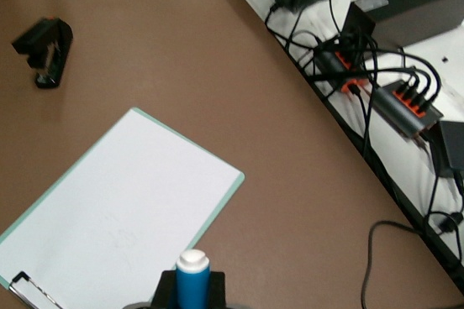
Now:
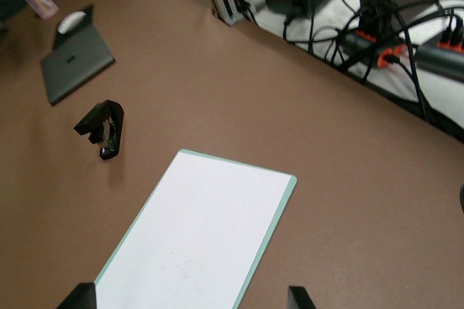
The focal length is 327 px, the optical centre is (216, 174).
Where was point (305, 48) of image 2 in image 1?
[282, 43]
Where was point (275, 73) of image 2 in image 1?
[248, 59]
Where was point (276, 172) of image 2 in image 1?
[227, 164]
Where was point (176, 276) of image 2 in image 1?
[106, 243]
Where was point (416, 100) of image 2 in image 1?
[361, 135]
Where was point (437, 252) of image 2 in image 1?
[341, 273]
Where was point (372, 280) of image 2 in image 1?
[286, 286]
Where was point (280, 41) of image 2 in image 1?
[261, 25]
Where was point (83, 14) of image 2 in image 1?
out of view
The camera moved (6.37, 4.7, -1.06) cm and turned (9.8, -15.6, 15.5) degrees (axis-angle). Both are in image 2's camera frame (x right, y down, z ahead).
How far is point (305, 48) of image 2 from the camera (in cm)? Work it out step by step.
Match in image 1: (282, 43)
Lens distortion: small
Corrected for the turn = (282, 43) rotated by (-9.8, 15.6, -15.5) degrees = (342, 71)
Disparity in x = 342 - 305 = 37 px
Pixels from centre = 342 - 216 = 126 px
Depth = (focal length * move right - pixels from centre * move ahead) / disparity = (327 * 6.37 - 126 * (-1.06)) / 37 = (2082.99 - (-133.56)) / 37 = 2216.55 / 37 = 59.9 cm
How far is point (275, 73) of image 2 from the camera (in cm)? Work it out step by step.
Match in image 1: (248, 59)
Lens distortion: small
Corrected for the turn = (248, 59) rotated by (-9.8, 15.6, -15.5) degrees = (312, 98)
Disparity in x = 312 - 275 = 37 px
Pixels from centre = 312 - 216 = 96 px
Depth = (focal length * move right - pixels from centre * move ahead) / disparity = (327 * 6.37 - 96 * (-1.06)) / 37 = (2082.99 - (-101.76)) / 37 = 2184.75 / 37 = 59.0 cm
